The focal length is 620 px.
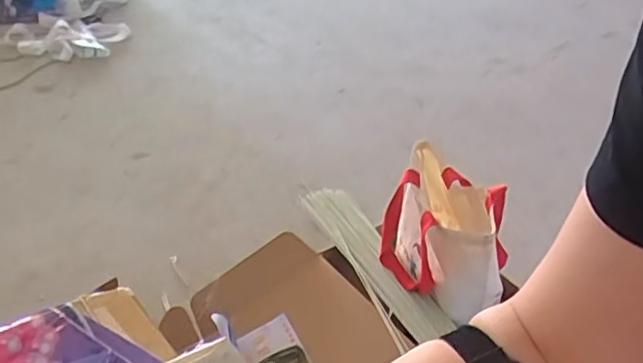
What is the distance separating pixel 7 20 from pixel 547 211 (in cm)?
162.2

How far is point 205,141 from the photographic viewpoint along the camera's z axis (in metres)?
1.564

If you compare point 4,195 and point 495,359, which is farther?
point 4,195

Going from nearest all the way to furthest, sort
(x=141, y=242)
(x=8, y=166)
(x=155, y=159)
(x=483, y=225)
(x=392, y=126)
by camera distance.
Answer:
(x=483, y=225) < (x=141, y=242) < (x=8, y=166) < (x=155, y=159) < (x=392, y=126)

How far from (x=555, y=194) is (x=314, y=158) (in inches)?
24.97

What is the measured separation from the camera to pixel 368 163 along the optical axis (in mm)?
1520

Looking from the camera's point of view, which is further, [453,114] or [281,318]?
[453,114]

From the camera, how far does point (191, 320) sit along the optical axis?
1029 mm

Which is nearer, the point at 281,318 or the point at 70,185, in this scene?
the point at 281,318

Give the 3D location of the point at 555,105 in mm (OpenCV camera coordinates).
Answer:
(701, -226, 1844)

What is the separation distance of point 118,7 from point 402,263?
4.776ft

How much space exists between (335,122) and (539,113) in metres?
0.645

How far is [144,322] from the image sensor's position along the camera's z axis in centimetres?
93.2

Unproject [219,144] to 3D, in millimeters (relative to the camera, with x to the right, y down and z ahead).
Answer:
(-259, -93, 1567)

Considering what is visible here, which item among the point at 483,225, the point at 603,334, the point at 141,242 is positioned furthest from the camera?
the point at 141,242

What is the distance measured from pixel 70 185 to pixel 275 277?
534 millimetres

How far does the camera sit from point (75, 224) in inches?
47.22

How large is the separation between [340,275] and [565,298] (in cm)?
82.0

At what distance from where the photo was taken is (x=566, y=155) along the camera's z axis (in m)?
1.675

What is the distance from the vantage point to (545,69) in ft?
6.699

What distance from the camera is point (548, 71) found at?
6.679ft

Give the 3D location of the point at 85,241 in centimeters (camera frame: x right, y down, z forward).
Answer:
(-45.0, 11.4, 117.4)

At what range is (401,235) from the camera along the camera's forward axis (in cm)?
108.9
